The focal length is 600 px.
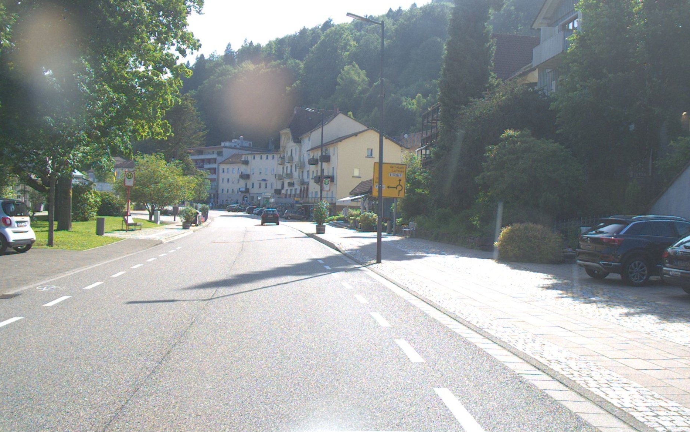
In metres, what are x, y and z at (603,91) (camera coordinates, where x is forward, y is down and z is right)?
(24.37, -4.85, 10.64)

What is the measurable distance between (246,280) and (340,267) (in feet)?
12.7

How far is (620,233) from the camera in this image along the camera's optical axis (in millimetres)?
13831

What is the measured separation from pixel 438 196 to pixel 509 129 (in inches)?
231

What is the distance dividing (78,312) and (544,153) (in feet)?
62.5

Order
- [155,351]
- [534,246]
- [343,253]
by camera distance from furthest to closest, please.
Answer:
[343,253] → [534,246] → [155,351]

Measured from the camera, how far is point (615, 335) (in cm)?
784

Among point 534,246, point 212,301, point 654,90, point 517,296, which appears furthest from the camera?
point 654,90

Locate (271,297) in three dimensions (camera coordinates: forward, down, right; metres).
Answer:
(10.77, 1.39, -1.32)

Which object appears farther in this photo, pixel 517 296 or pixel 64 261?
pixel 64 261

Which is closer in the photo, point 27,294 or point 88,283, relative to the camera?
point 27,294

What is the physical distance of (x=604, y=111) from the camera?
23886 mm

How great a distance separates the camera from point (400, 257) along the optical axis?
20.0 meters

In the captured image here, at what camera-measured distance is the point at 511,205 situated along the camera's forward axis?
2387 centimetres

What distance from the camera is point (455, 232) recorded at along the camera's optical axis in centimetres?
2790

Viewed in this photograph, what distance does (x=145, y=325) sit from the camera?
7.99m

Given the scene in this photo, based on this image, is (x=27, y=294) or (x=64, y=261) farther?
(x=64, y=261)

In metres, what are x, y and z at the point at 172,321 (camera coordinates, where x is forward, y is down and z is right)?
(8.35, 1.40, -2.40)

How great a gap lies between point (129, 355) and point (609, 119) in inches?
860

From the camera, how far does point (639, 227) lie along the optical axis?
541 inches

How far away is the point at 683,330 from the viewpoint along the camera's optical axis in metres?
8.24

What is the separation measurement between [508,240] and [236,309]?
12.0 m

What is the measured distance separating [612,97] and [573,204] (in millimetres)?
4419
